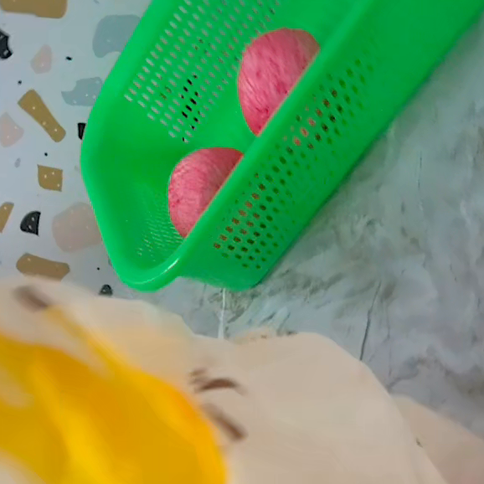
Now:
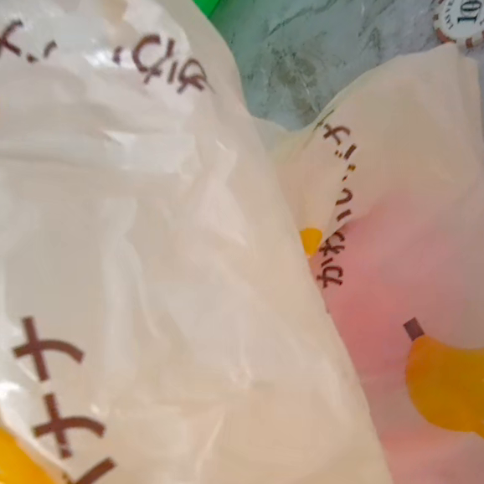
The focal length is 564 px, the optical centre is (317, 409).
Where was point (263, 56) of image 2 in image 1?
[468, 135]
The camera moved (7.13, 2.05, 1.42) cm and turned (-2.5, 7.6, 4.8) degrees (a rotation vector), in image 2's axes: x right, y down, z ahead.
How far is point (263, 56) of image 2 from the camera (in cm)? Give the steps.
Match in image 1: (468, 135)
Lens distortion: small, but non-square pixels can throw off triangulation
Estimated depth: about 36.6 cm
